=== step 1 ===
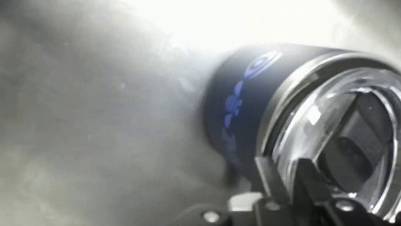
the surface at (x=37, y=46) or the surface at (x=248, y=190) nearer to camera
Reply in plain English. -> Looking at the surface at (x=37, y=46) and the surface at (x=248, y=190), the camera sits closer to the surface at (x=37, y=46).
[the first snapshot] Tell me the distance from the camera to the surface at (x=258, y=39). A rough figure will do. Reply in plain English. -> The surface at (x=258, y=39) has a depth from the camera of 29 cm.
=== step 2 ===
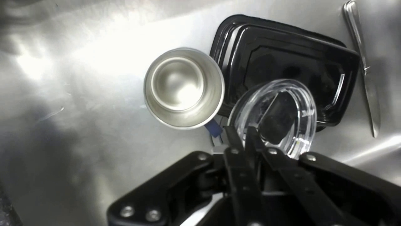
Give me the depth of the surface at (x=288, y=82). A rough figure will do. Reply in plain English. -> Along the camera's viewing axis, the surface at (x=288, y=82) is 19 cm out.
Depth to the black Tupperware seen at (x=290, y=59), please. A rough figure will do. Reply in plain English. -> The black Tupperware seen at (x=290, y=59) appears at a camera distance of 30 cm.
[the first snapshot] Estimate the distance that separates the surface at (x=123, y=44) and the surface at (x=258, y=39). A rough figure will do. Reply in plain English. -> The distance of the surface at (x=123, y=44) from the surface at (x=258, y=39) is about 9 cm.
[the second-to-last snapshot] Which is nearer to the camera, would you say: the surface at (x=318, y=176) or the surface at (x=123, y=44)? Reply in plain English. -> Depth-wise, of the surface at (x=318, y=176) and the surface at (x=123, y=44), the nearer is the surface at (x=318, y=176).
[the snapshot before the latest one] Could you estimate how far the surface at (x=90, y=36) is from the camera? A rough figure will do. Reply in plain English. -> The image puts the surface at (x=90, y=36) at a depth of 26 cm.
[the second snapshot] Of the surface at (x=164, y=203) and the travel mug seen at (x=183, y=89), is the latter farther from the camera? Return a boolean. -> True
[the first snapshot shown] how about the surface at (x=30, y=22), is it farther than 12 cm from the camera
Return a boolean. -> True
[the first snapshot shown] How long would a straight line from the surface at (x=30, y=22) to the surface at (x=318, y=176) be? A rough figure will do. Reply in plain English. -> The surface at (x=318, y=176) lies at a distance from the surface at (x=30, y=22) of about 18 cm.
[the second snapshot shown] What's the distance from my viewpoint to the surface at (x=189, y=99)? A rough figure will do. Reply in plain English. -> The distance from the camera to the surface at (x=189, y=99) is 34 cm.
